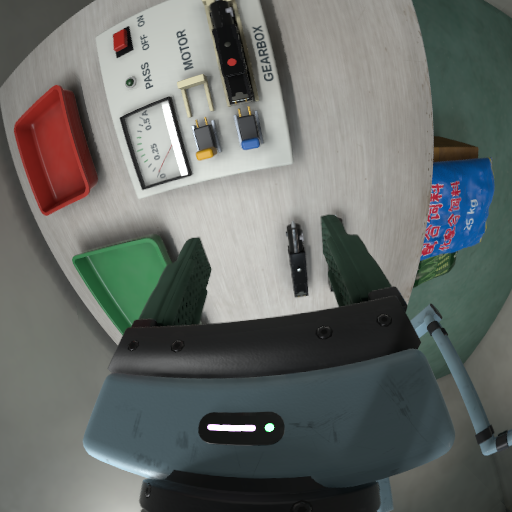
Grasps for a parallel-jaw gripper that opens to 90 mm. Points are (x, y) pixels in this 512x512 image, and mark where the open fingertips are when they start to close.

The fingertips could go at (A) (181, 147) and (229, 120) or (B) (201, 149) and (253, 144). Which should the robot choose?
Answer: A

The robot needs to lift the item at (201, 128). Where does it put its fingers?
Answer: [[188, 141], [224, 132]]

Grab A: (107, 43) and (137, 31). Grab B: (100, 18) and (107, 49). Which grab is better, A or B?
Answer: A

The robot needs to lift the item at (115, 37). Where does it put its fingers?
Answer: [[108, 47], [136, 33]]

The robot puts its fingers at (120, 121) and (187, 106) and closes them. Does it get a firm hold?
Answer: No

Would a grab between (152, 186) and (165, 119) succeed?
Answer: No

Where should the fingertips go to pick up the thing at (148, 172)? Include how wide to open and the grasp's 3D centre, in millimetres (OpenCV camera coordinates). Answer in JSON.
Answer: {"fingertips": [[125, 151], [186, 128]], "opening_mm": 82, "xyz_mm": [-116, -132, 224]}

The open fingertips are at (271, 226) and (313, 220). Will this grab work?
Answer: No

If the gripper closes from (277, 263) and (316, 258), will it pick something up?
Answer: Yes

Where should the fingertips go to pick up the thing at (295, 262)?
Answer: [[282, 261], [311, 256]]

